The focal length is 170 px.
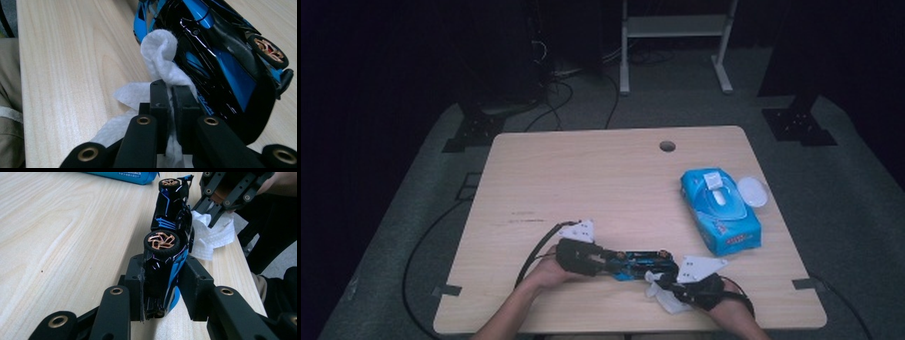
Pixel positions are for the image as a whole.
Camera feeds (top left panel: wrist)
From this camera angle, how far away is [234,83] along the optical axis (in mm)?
93

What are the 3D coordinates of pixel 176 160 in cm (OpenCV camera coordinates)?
(1.3, 3.5, 7.8)

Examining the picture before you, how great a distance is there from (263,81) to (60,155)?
124mm

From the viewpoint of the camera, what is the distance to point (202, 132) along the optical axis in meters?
0.062

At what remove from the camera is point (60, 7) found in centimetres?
18.6

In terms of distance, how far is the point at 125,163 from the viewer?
49 millimetres

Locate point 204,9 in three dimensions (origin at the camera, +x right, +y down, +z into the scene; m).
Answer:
(0.029, -0.038, 0.085)

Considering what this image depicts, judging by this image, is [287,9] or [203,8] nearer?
[203,8]

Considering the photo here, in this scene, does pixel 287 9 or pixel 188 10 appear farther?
pixel 287 9

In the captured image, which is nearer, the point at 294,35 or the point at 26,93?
the point at 26,93

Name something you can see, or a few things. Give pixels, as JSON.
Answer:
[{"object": "wipe", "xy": [162, 53]}]

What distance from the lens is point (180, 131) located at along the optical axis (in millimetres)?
75

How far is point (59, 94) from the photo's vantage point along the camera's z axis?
0.424 feet

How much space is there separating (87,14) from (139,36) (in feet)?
0.228

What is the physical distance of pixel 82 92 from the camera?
13.1 centimetres

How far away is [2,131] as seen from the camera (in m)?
0.196

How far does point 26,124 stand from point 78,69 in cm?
5.4

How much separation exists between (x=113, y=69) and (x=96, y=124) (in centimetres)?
4.9
